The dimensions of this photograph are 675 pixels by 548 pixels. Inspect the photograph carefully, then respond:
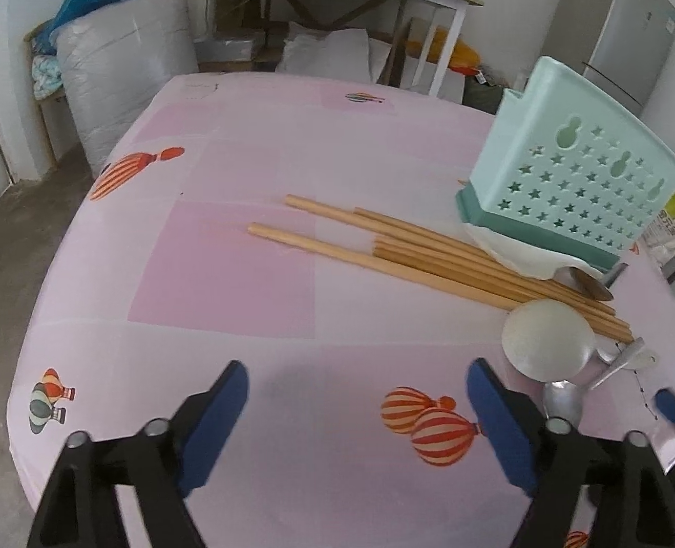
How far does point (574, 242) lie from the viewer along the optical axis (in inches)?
8.30

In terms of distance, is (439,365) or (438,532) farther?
(439,365)

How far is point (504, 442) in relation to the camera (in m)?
0.071

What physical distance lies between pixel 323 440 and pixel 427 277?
10.9 centimetres

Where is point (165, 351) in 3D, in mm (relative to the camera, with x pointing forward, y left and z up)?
(129, 82, -35)

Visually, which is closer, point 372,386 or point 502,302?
point 372,386

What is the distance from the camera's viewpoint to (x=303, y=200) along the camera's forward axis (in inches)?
8.21

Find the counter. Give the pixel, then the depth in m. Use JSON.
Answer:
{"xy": [224, 258], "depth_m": 0.169}

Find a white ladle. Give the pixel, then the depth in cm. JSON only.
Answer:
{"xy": [549, 340], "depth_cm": 14.0}

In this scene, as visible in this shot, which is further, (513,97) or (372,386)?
(513,97)

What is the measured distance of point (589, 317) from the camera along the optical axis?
181 millimetres

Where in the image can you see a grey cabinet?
(618,23)

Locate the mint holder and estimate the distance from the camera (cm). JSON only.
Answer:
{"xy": [577, 192], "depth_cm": 17.7}

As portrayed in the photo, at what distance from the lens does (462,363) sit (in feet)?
0.492

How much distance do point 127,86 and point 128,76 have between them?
31mm

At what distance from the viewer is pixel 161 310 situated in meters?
0.142

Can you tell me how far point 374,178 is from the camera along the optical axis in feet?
0.799

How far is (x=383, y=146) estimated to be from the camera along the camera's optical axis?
283 millimetres

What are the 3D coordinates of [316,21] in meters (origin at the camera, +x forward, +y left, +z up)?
(1.393, 0.154, 1.473)

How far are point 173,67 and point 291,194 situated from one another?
33.96 inches

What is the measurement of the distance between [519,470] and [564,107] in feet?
0.624
